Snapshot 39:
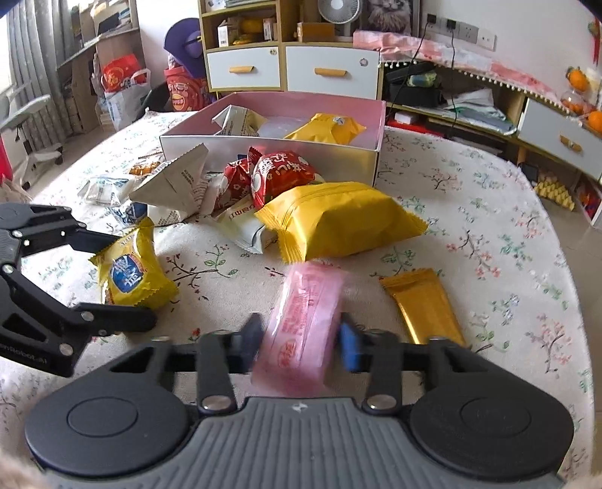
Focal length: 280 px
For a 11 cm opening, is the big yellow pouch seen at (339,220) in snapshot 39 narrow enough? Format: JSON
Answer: {"answer": true}
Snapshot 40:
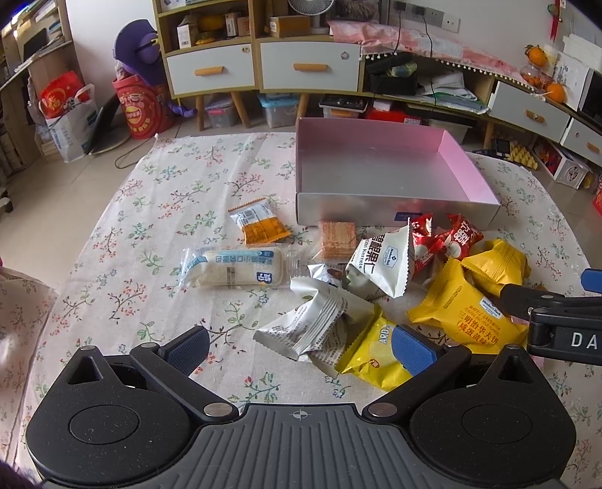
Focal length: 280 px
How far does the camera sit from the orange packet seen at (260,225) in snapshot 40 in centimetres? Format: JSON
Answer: {"answer_cm": 30.8}
